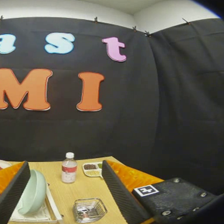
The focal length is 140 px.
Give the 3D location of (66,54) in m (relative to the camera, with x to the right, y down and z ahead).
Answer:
(-0.235, -0.385, 0.729)

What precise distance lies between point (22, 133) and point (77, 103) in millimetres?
364

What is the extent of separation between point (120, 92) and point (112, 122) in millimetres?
220

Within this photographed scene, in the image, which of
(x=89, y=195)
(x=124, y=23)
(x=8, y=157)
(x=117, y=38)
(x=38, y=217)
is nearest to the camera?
(x=38, y=217)

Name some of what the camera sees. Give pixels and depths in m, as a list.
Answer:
- bench [79,196]: 0.452 m

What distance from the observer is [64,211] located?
34.3 cm

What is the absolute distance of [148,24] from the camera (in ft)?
3.64

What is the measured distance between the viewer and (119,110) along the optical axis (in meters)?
0.91

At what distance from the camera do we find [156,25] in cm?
104.6

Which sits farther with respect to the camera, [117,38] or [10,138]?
[117,38]

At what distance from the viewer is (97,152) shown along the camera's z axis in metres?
0.86

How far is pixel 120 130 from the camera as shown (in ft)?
3.03

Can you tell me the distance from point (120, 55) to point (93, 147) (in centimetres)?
70.1

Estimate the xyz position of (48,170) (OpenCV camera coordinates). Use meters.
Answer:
(-0.308, 0.356, 0.626)

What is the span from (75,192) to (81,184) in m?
0.08

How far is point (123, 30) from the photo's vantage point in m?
0.92

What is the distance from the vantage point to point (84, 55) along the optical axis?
2.559 ft

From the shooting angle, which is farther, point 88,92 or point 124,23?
point 124,23
